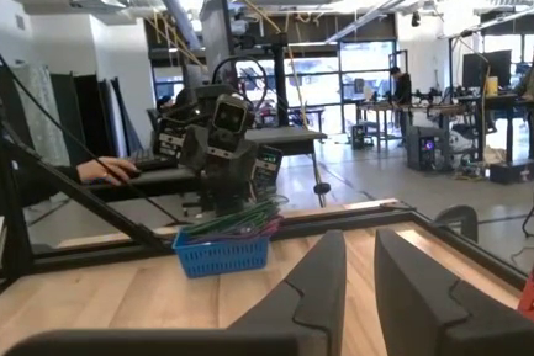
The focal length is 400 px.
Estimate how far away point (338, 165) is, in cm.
556.0
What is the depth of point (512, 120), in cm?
460.2
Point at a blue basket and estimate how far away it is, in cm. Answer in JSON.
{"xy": [231, 255], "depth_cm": 62.8}
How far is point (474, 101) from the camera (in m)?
4.691
